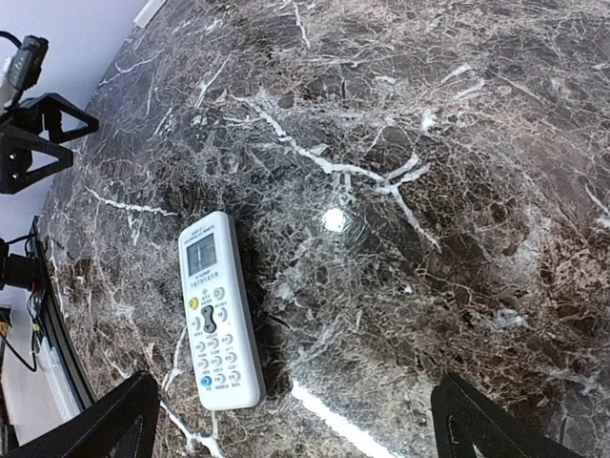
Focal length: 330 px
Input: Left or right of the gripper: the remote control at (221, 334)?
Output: left
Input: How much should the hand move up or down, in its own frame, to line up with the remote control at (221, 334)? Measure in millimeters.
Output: down by 53 millimetres
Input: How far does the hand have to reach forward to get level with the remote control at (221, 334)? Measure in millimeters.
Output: about 83 millimetres
